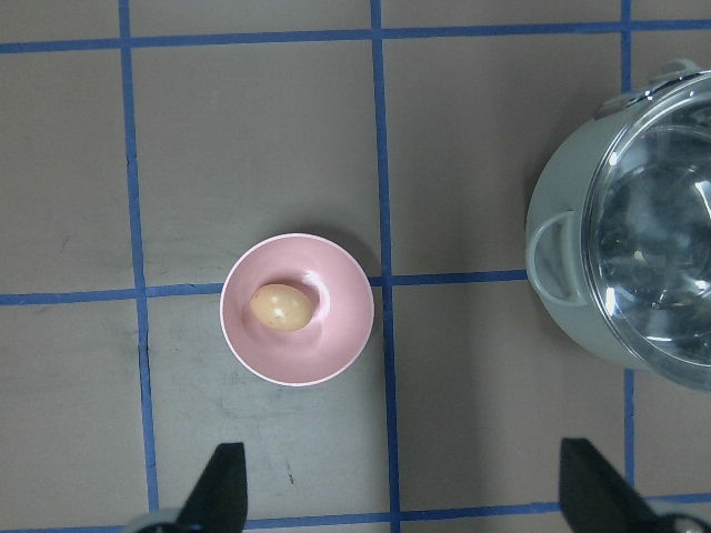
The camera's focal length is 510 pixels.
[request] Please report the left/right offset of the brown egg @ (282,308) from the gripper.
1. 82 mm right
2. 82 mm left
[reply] 2
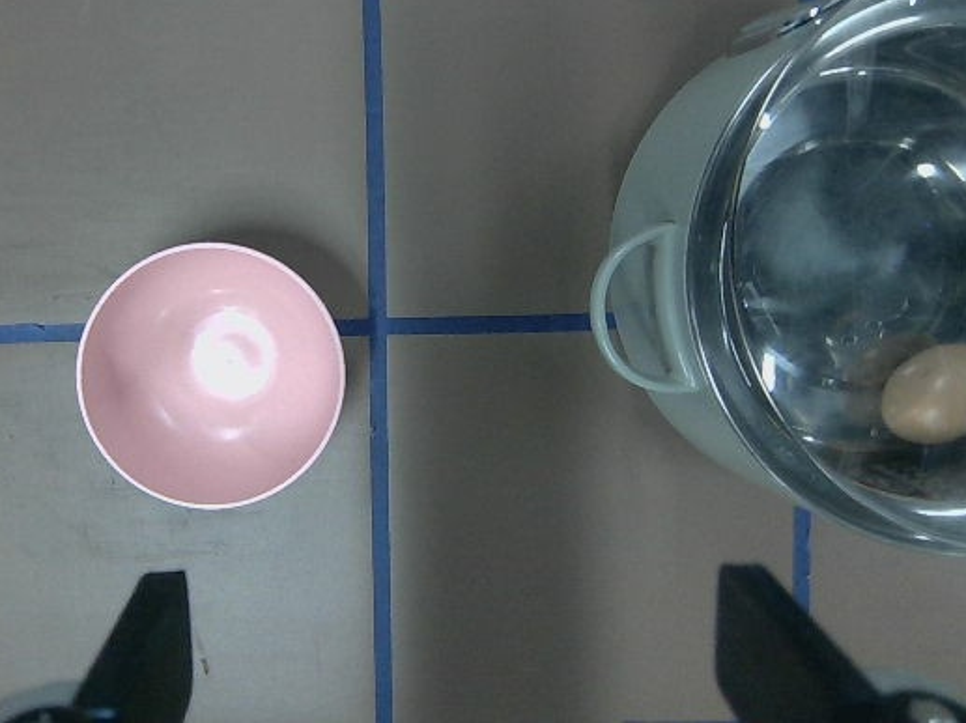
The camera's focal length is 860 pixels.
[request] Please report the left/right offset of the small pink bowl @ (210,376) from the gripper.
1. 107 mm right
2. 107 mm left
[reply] 2
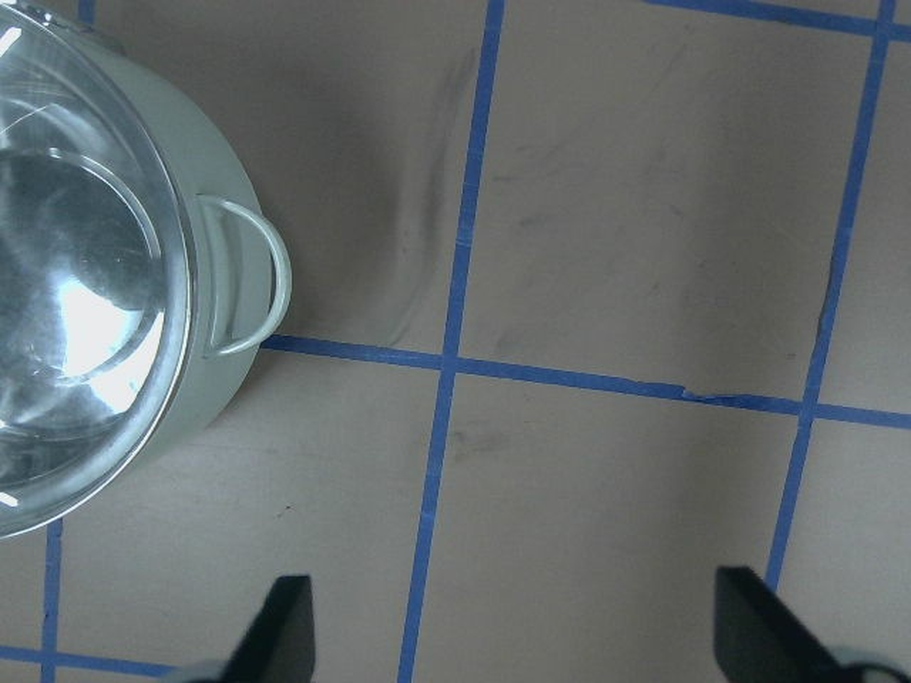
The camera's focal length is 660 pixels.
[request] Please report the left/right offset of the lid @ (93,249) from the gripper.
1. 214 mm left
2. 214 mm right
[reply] 1
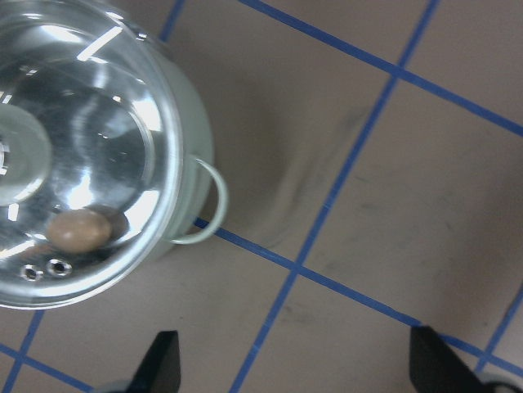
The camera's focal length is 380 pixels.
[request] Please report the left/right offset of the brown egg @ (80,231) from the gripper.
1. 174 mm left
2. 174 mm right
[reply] 1
